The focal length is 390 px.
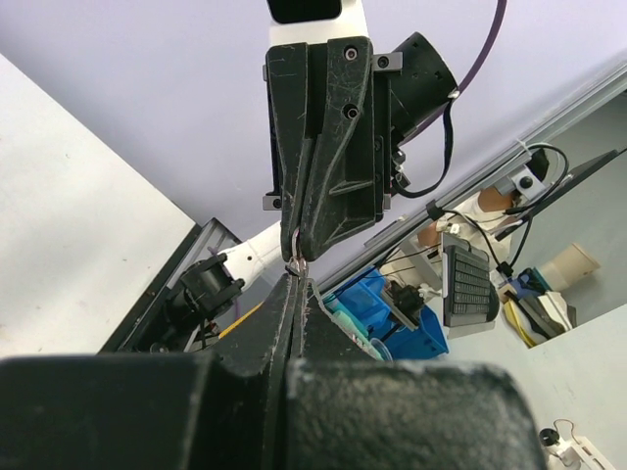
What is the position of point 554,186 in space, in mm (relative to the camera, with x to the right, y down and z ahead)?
(387, -84, 606)

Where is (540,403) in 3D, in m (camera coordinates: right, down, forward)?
(1.263, 0.908, 2.101)

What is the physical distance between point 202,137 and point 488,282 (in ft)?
2.363

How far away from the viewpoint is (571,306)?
257.7cm

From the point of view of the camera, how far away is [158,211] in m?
0.770

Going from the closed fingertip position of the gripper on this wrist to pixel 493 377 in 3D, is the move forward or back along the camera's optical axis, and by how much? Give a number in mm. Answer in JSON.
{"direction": "back", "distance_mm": 117}

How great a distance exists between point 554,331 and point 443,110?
8.477 feet

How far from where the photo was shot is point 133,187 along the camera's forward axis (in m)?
0.754

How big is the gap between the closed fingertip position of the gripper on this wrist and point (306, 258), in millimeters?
13

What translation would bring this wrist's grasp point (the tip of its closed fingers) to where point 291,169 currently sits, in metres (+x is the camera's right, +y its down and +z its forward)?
(-0.004, -0.049, 0.029)

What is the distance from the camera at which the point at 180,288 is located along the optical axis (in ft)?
1.982

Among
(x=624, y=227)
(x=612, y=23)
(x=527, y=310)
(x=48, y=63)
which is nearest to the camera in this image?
(x=612, y=23)

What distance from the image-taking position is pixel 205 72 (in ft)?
2.409

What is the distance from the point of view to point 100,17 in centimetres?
70.6

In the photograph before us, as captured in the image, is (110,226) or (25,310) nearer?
(25,310)

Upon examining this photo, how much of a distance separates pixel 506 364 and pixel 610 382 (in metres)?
0.555

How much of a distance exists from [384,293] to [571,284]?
6.353 feet

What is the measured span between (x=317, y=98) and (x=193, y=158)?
0.671 m

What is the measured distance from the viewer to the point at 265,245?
0.584m

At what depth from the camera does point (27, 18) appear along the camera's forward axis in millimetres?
720

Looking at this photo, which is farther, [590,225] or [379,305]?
[590,225]

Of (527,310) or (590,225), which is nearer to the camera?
(527,310)

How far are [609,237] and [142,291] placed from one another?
327.1 centimetres

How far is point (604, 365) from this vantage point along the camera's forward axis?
6.572 feet

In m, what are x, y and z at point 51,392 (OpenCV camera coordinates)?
(-0.022, 0.013, 0.032)

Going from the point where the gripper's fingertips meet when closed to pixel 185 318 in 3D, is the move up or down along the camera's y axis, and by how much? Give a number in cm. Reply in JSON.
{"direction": "down", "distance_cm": 10.8}

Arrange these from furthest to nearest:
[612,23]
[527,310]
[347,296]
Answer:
1. [527,310]
2. [347,296]
3. [612,23]
